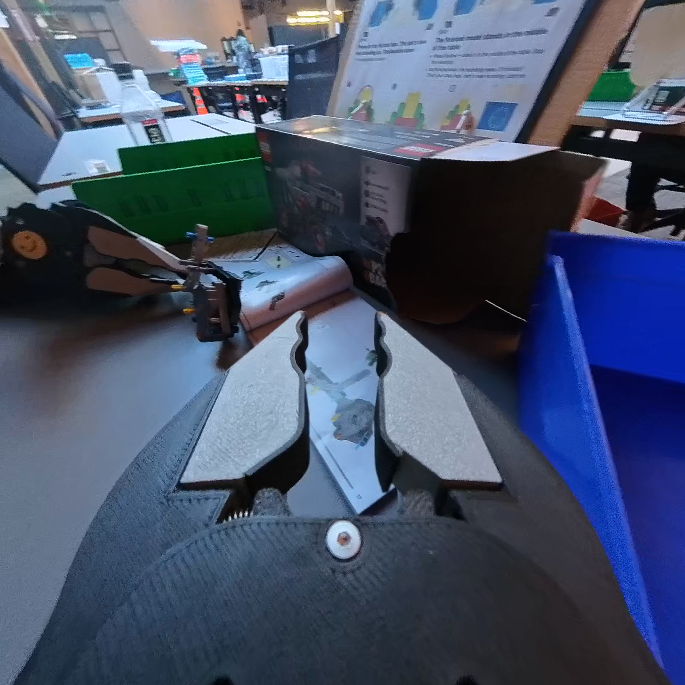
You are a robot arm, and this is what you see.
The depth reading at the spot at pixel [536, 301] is 0.21m.
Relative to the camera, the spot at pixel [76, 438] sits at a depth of 0.22m.
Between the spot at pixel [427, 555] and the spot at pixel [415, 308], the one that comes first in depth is the spot at pixel [427, 555].
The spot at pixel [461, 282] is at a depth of 0.28m.
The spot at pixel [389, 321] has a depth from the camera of 0.12m.
